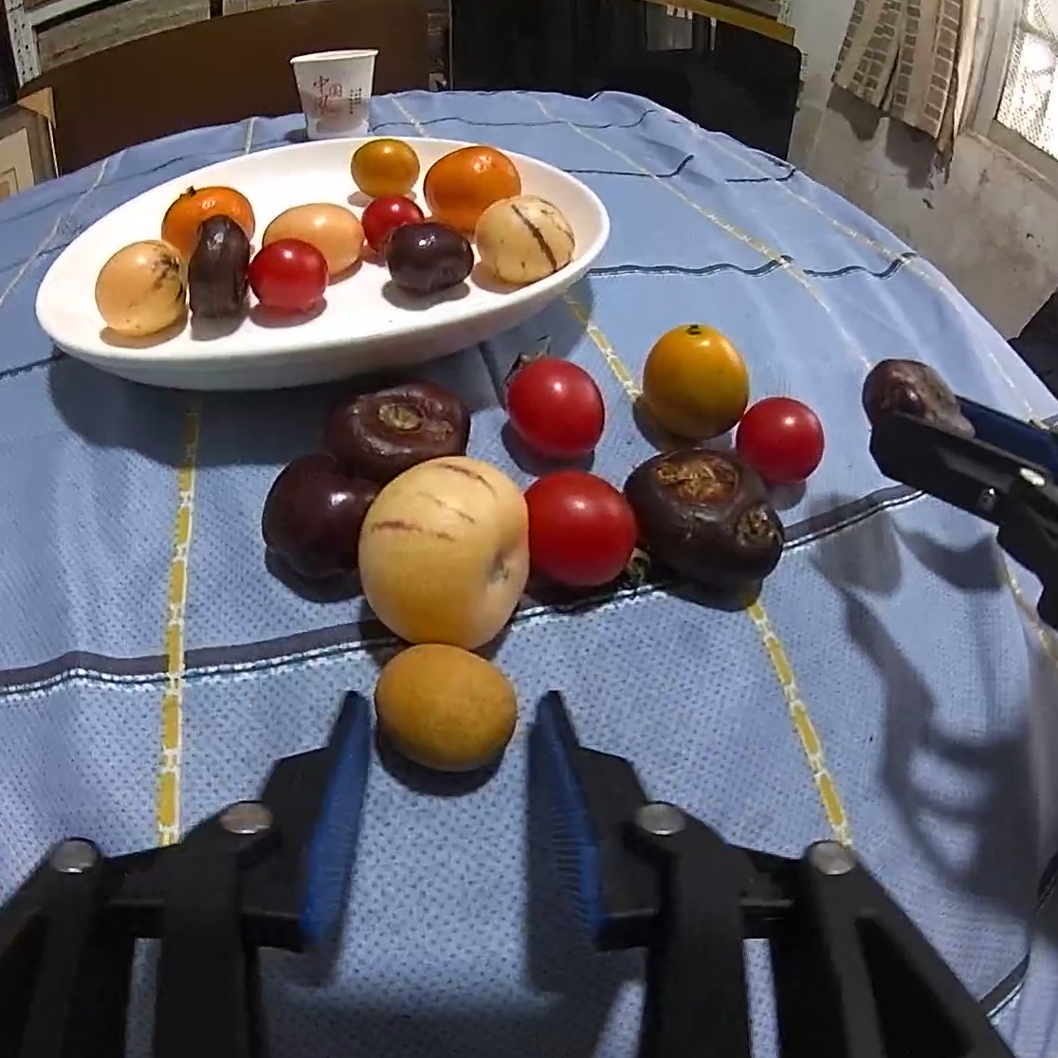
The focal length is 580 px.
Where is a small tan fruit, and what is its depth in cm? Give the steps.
Pixel: (446, 708)
Opposite edges: (376, 683), (513, 735)
Size in pixels = sqrt((513 - 376)^2 + (735 - 683)^2) = 147 px
Actual size ≈ 2.9 cm
Distance from the camera = focal length * actual size / size in pixels = 580 * 2.9 / 147 = 11.4 cm
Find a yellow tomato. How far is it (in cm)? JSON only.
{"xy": [695, 380], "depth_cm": 16.6}
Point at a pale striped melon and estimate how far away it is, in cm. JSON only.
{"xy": [443, 554], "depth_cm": 11.5}
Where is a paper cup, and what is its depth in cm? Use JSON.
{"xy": [332, 94], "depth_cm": 35.5}
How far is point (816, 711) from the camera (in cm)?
13.0
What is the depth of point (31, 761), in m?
0.116
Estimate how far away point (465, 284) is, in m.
0.219
